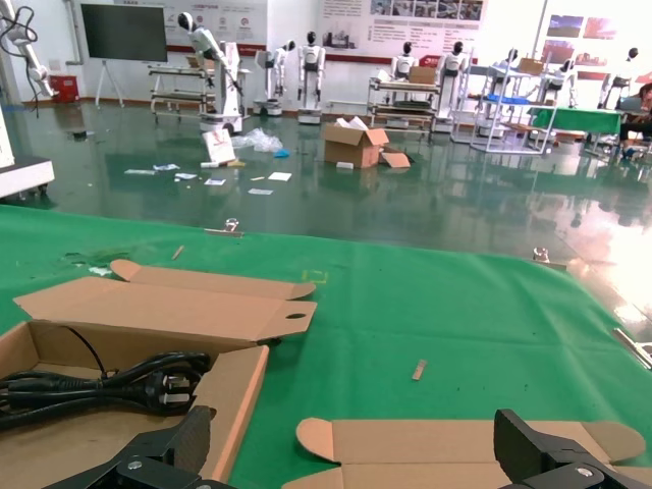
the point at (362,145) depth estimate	404 cm
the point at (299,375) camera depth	43 cm
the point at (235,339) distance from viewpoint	39 cm
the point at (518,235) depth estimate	296 cm
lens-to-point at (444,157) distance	472 cm
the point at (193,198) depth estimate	317 cm
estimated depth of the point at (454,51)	535 cm
